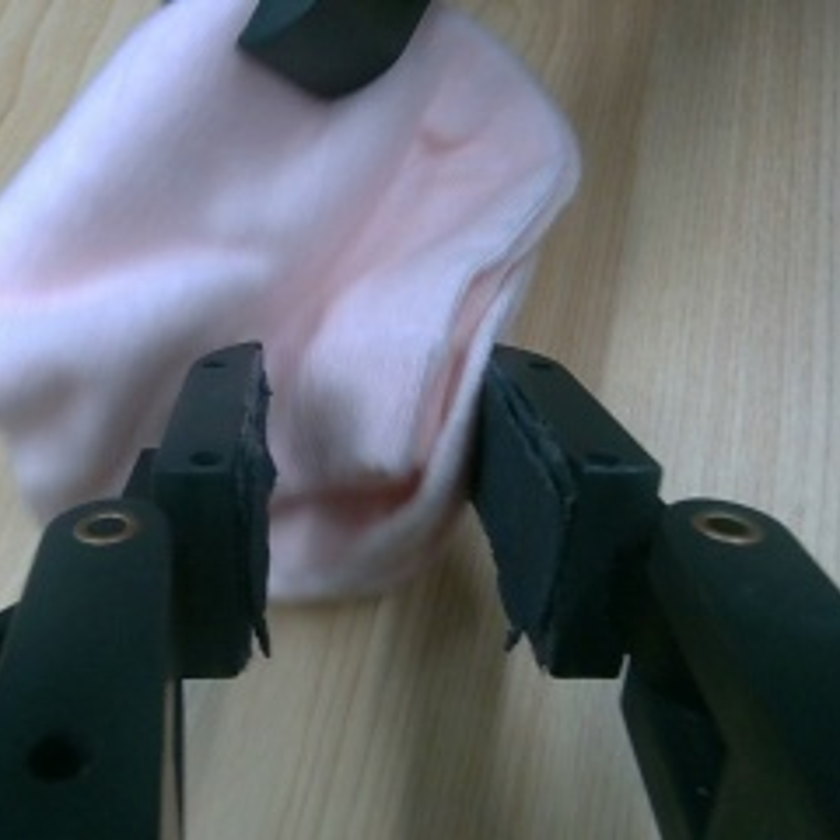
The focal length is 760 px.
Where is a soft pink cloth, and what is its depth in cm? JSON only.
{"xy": [229, 211], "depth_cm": 9.4}
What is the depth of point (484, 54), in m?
0.097
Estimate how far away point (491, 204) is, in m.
0.095
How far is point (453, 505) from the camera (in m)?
0.095
